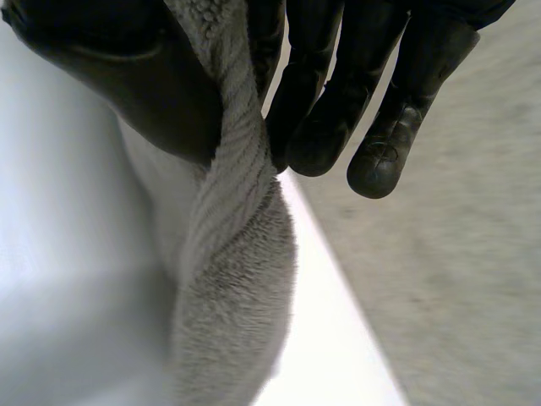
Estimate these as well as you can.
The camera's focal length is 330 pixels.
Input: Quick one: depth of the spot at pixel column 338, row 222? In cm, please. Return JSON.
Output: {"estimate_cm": 68.0}
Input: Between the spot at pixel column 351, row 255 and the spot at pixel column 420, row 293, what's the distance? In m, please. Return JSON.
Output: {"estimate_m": 0.142}
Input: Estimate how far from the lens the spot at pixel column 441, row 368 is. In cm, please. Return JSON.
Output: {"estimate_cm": 57.9}
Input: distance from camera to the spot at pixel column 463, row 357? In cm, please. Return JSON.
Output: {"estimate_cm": 56.1}
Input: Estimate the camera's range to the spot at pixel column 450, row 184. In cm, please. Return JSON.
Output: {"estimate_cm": 57.2}
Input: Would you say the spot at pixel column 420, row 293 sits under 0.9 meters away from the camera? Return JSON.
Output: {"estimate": true}
